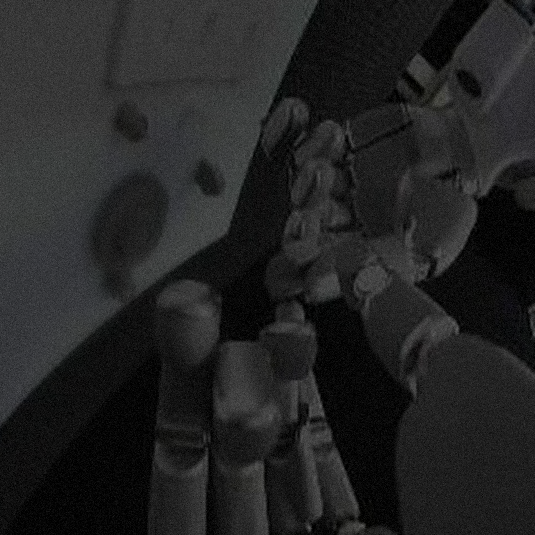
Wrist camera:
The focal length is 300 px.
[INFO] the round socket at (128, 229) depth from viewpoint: 0.204 m
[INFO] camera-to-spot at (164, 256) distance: 0.293 m
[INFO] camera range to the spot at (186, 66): 0.174 m
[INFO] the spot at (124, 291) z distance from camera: 0.233 m
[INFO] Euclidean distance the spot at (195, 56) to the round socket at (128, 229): 0.095 m
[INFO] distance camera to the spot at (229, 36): 0.186 m
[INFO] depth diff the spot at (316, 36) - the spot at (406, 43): -0.156 m
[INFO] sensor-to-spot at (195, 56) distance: 0.175 m
